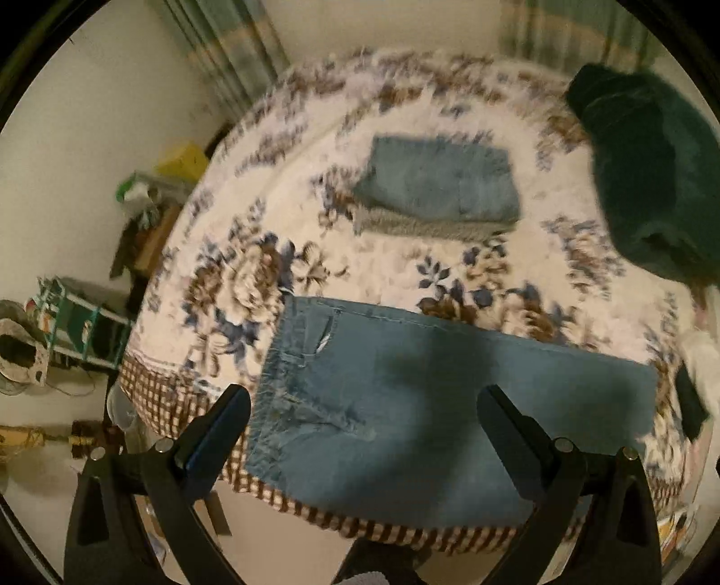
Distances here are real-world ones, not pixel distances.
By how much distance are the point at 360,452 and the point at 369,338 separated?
0.187m

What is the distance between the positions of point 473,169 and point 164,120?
1766 mm

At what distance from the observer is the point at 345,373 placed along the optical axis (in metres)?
0.436

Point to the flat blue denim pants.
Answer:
(432, 405)

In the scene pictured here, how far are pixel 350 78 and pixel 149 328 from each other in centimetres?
104.9

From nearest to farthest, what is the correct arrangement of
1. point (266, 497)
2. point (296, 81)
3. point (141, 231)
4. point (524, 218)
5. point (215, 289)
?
point (266, 497) < point (524, 218) < point (215, 289) < point (296, 81) < point (141, 231)

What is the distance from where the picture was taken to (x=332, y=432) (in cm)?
40.5

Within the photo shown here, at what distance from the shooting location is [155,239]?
3.404 ft

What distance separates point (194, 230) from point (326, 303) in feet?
1.557

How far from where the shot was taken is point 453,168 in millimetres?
430

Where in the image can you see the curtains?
(234, 50)

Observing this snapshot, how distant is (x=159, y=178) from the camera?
3.171 ft

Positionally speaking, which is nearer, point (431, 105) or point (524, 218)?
point (524, 218)

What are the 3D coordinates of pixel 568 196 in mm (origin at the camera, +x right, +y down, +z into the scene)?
(477, -248, 469)

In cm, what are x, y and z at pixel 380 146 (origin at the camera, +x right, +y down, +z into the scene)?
(3.5, -30.0, 46.4)

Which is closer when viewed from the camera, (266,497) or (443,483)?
(443,483)

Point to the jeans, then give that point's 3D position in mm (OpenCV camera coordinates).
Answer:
(450, 392), at (138, 138, 401)

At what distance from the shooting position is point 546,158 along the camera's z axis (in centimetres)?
50.9

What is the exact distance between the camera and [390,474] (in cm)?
36.9

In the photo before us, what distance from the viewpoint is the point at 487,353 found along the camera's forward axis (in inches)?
16.14

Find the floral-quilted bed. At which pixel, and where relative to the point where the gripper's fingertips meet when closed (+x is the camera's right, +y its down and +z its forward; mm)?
(252, 279), offset (-225, -85, 401)
